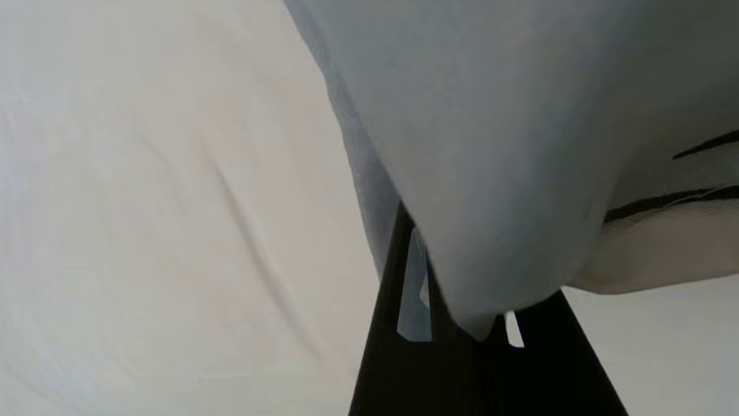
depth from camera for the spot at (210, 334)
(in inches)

It's 11 in away.

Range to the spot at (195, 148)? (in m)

0.27 m or so.

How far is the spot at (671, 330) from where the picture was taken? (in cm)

18 cm or so.

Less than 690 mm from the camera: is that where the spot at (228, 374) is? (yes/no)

yes

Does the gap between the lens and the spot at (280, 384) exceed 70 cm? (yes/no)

no

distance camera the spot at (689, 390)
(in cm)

Estimated at 18 cm.

